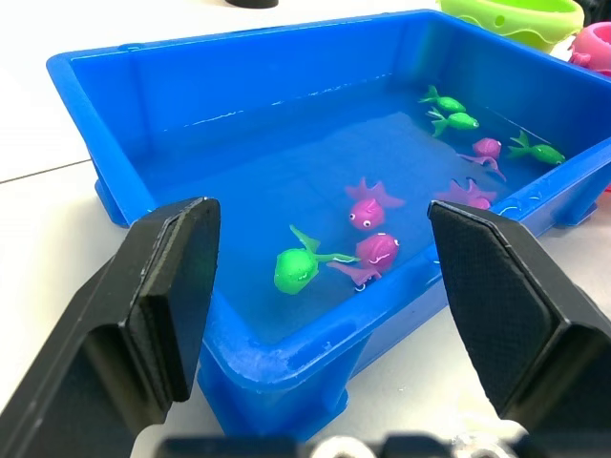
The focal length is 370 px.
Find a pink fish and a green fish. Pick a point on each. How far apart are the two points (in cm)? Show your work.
Pink fish: pixel (489, 147), depth ~ 26.6 cm
Green fish: pixel (296, 262), depth ~ 16.3 cm
Gap in the image plane ~ 15.6 cm
Depth gap = 26.6 - 16.3 = 10.3 cm
Total distance = sqrt(gap in the image plane**2 + depth gap**2) = sqrt(15.6**2 + 10.3**2) = 18.7 cm
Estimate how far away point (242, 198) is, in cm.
21.0
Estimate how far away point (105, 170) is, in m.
0.121
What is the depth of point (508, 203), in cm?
12.5
